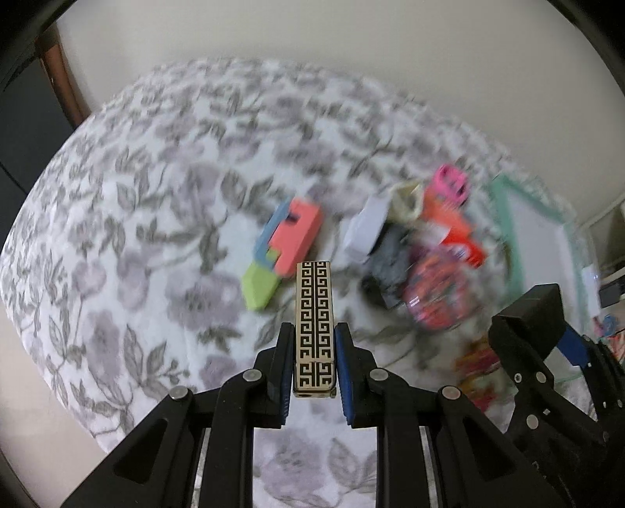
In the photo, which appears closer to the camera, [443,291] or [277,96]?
[443,291]

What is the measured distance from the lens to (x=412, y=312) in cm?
19.0

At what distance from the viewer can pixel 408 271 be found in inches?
7.67

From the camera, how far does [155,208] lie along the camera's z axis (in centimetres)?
22.0

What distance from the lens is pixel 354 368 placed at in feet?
0.282

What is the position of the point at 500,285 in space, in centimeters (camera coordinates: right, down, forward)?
(23.4, 2.0, 23.1)

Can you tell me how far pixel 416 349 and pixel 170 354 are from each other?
22.0 centimetres

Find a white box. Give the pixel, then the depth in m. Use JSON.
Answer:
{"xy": [365, 231], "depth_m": 0.188}

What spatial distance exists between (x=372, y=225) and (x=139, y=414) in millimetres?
269

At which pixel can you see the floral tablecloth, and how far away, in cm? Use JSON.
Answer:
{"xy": [117, 242], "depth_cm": 20.2}

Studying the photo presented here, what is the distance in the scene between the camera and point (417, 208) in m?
0.198

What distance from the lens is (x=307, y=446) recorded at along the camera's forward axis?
0.521 ft

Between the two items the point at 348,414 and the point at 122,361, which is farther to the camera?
the point at 122,361

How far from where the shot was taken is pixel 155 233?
211 mm

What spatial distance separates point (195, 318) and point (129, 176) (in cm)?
22.1

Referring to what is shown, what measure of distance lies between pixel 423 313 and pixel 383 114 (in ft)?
1.031

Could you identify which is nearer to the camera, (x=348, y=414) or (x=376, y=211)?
(x=348, y=414)

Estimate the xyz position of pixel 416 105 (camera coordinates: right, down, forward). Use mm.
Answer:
(200, -309, 346)

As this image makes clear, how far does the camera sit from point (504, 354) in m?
0.096

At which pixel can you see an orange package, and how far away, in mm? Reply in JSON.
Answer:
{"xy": [457, 231], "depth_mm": 228}
